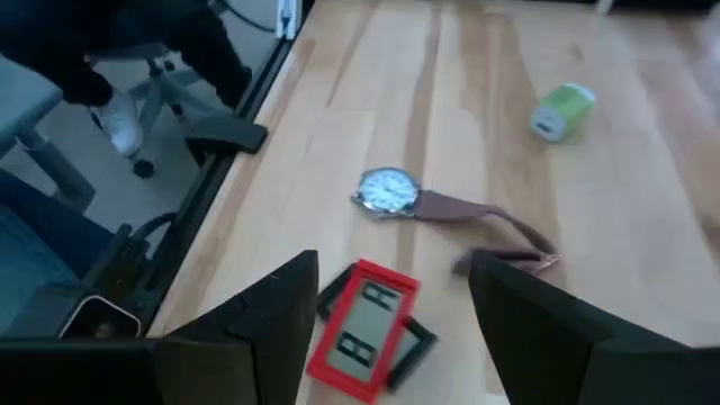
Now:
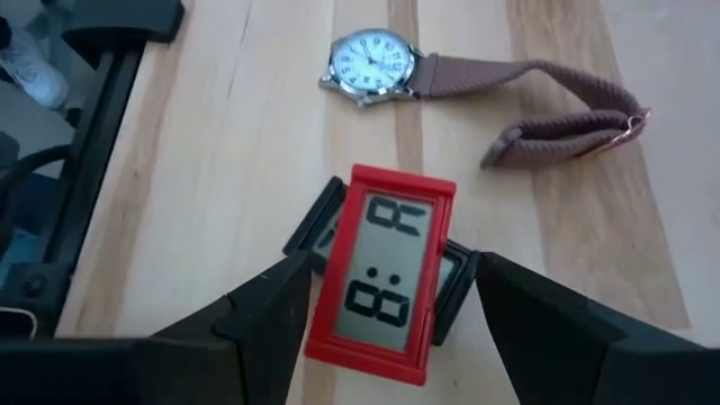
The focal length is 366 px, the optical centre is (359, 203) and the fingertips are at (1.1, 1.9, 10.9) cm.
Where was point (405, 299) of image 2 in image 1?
[374, 350]
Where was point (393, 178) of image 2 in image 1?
[380, 271]
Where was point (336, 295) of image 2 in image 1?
[332, 338]
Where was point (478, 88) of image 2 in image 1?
[456, 219]
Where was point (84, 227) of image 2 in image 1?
[176, 270]
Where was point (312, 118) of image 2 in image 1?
[341, 221]
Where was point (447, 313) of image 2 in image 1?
[403, 372]
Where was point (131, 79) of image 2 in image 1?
[223, 175]
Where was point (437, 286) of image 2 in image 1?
[398, 346]
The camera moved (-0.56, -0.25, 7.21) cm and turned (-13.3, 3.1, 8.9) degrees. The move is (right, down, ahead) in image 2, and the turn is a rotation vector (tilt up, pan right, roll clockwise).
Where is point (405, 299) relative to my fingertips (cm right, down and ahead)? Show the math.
In image 1: (374, 350)
Lens distortion: small
Corrected for the turn = (374, 350) rotated by (13.3, -3.1, -8.9) degrees = (369, 256)
Parallax in y = 256 - 299 = -43 px
Pixels from centre = 256 - 203 = 53 px
Depth = (focal length * move down - pixels from centre * move ahead) / parallax = (366 * (-0.25) - 53 * 7.21) / (-43) = (-91.5 - 382.13) / (-43) = -473.63 / (-43) = 11.0 cm
Right of the camera = (x - centre x) * depth / focal length = (405 - 359) * 11.0 / 366 = 1.4 cm
Down from the camera = (y - centre y) * depth / focal length = (299 - 203) * 11.0 / 366 = 2.9 cm
Offset = (right, down, depth) - fingertips = (1.4, 2.9, 11.0) - (1.1, 1.9, 10.9) = (0.3, 1.0, 0.1) cm
Would closing now pinch that exact spot? maybe
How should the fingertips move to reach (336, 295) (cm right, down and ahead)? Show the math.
In image 1: (332, 338)
Lens distortion: small
Corrected for the turn = (332, 338) rotated by (13.3, -3.1, -8.9) degrees = (328, 252)
Parallax in y = 252 - 295 = -43 px
Pixels from centre = 252 - 203 = 49 px
Depth = (focal length * move down - pixels from centre * move ahead) / parallax = (366 * (-0.25) - 49 * 7.21) / (-43) = (-91.5 - 353.29) / (-43) = -444.79 / (-43) = 10.3 cm
Right of the camera = (x - centre x) * depth / focal length = (336 - 359) * 10.3 / 366 = -0.6 cm
Down from the camera = (y - centre y) * depth / focal length = (295 - 203) * 10.3 / 366 = 2.6 cm
Offset = (right, down, depth) - fingertips = (-0.6, 2.6, 10.3) - (1.1, 1.9, 10.9) = (-1.7, 0.7, -0.6) cm
Would closing now pinch that exact spot? yes
